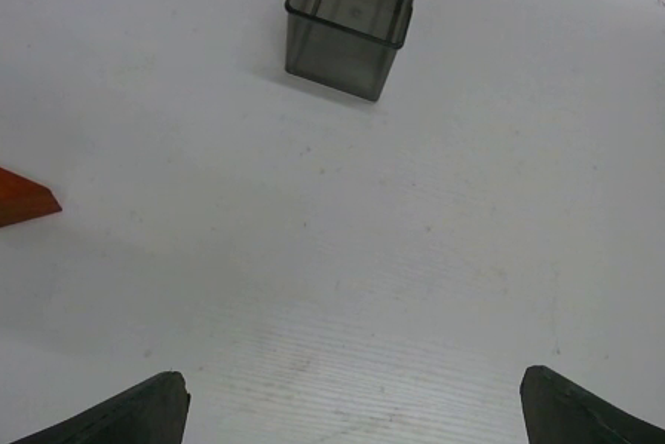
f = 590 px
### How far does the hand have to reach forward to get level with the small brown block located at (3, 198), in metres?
0.180 m

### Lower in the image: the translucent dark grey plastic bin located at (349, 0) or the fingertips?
the fingertips

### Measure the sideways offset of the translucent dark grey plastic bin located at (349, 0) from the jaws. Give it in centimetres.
left 1.2 cm

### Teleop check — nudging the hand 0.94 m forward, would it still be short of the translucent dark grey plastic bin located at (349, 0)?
nope

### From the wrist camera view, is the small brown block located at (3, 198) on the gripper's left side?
yep

